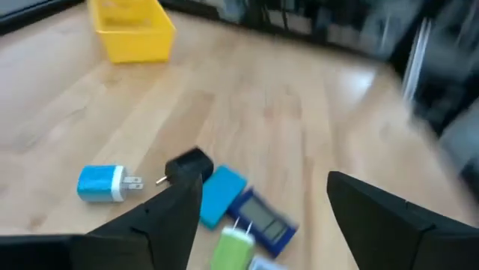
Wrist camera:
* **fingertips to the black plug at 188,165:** 6 inches
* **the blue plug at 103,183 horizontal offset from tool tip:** Left by 5 inches
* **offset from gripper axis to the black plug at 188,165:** Left by 2 inches, down by 2 inches
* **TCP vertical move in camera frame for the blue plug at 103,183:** Down
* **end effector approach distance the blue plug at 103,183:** 4 inches
